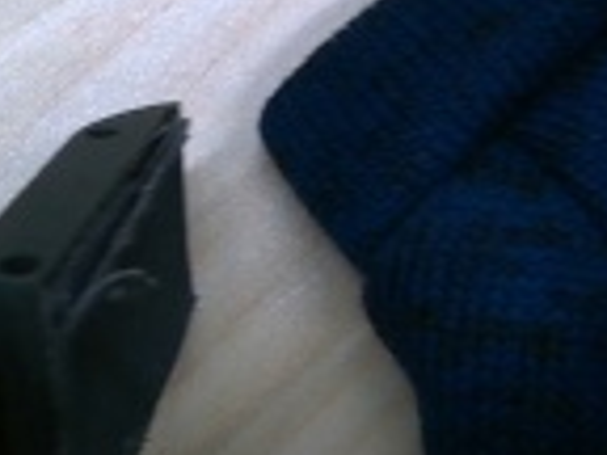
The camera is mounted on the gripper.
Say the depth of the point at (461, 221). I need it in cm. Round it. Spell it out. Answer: Nine centimetres
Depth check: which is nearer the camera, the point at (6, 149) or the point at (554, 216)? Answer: The point at (554, 216)
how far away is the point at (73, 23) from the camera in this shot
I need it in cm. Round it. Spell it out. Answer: Twelve centimetres
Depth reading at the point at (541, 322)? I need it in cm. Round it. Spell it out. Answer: Eight centimetres
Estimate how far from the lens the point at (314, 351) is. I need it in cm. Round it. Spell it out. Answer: Eleven centimetres
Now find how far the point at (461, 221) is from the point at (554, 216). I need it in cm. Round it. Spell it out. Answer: One centimetre
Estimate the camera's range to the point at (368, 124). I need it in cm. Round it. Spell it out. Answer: Ten centimetres
